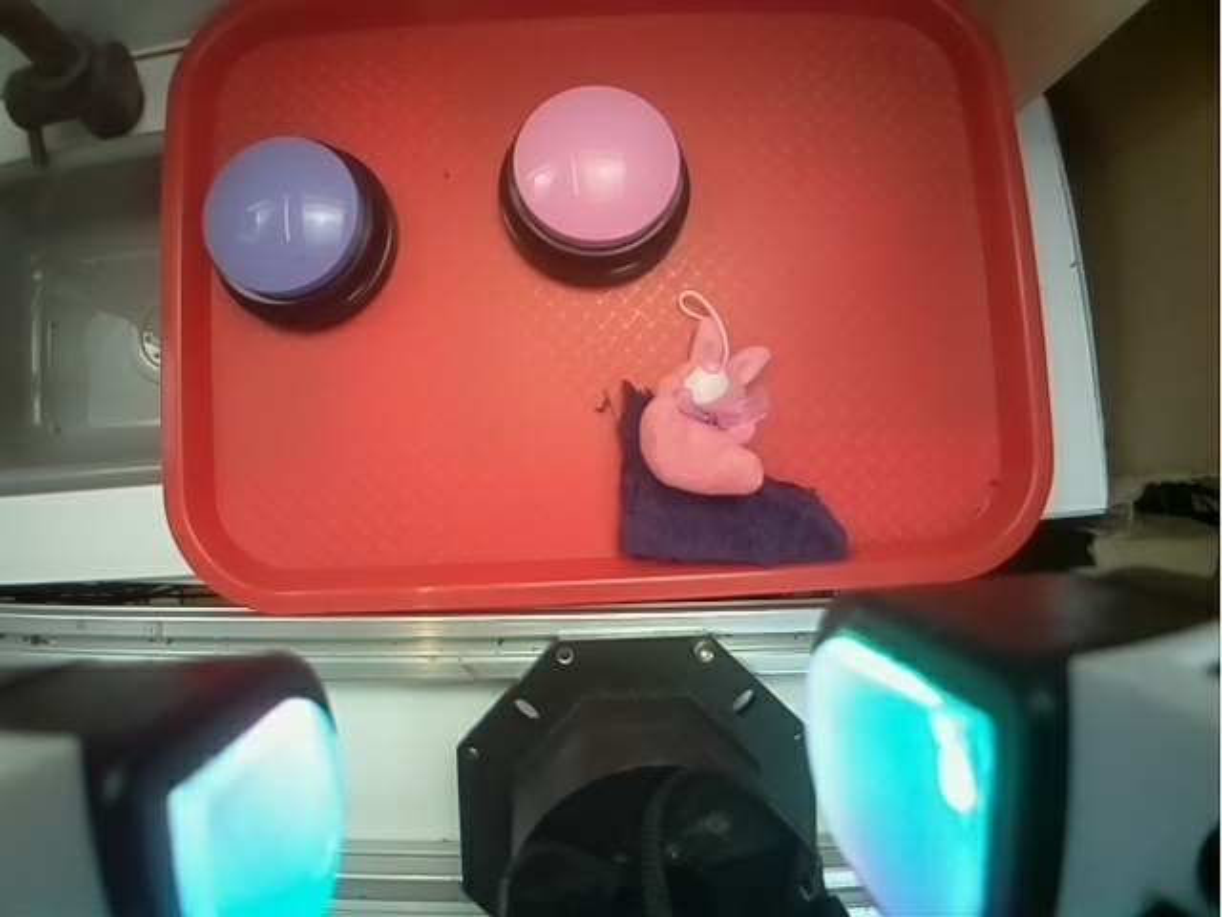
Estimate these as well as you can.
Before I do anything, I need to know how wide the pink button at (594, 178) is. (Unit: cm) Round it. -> Approximately 7 cm.
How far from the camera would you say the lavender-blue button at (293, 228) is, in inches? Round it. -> It's about 10 in away.
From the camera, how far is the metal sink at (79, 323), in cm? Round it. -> Estimated at 29 cm.
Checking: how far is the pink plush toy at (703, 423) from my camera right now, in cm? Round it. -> I'd estimate 26 cm.
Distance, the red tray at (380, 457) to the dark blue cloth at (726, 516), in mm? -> Roughly 158 mm in a straight line.
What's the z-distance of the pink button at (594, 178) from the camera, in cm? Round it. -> Roughly 26 cm from the viewpoint.
